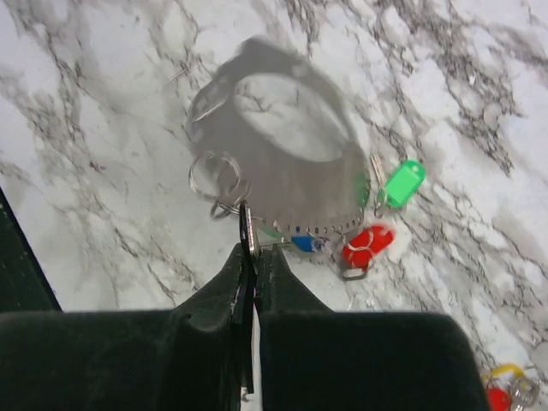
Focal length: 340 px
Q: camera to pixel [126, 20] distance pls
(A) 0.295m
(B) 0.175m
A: A
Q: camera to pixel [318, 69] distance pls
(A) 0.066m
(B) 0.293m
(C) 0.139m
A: B
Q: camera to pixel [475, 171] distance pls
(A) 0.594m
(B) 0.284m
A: B
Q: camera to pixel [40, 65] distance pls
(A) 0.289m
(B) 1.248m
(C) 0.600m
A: A
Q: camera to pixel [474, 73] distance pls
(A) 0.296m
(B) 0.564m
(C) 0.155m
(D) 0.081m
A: A
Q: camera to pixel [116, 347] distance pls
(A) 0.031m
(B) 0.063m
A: A
